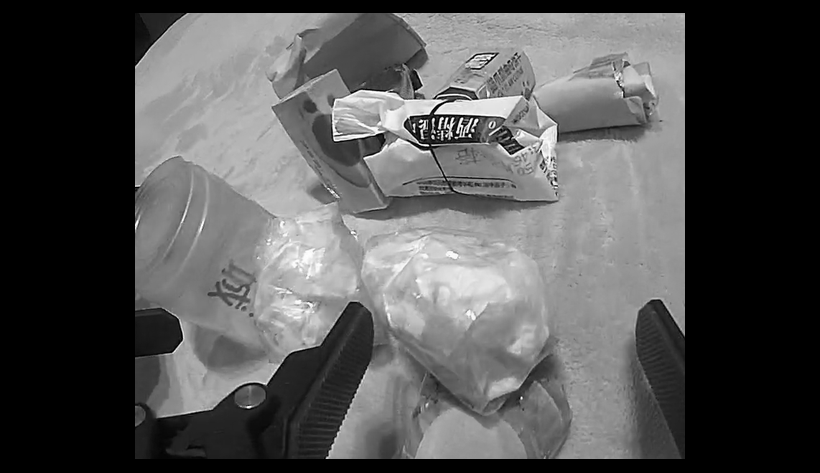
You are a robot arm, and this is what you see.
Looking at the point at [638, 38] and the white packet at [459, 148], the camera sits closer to the white packet at [459, 148].
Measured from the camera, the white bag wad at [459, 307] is 4.1 in away.
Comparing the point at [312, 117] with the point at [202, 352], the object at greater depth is the point at [202, 352].
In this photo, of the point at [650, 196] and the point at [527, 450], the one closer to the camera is the point at [527, 450].
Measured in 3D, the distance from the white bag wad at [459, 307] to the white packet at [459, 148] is 2.7 in.
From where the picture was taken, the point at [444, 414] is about 5.1 in away.
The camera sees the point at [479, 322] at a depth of 4.0 in.
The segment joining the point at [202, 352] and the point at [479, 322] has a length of 6.7 in.
